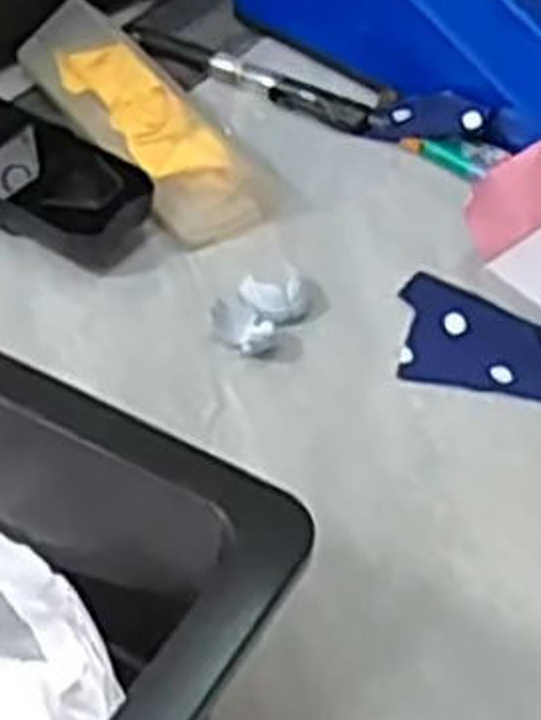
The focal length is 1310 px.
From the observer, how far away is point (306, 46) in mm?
644

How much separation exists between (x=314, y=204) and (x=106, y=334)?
0.387 feet

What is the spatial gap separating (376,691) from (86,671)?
0.306 ft

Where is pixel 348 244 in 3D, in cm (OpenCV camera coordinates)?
(3.3, -5.0, 56.1)

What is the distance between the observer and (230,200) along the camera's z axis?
560 millimetres

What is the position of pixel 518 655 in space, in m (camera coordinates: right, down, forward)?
(0.080, 0.096, 0.433)

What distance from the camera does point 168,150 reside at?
22.20 inches

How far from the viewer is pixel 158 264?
54.6cm

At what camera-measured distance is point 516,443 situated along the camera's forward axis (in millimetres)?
496

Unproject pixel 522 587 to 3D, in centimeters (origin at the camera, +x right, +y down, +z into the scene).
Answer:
(8.5, 7.7, 45.1)

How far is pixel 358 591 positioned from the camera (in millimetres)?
439

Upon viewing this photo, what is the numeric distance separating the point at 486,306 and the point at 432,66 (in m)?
0.137

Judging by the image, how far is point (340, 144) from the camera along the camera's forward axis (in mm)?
599

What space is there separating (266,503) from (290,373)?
164mm

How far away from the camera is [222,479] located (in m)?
0.353

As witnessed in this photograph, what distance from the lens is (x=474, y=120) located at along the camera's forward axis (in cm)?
58.3
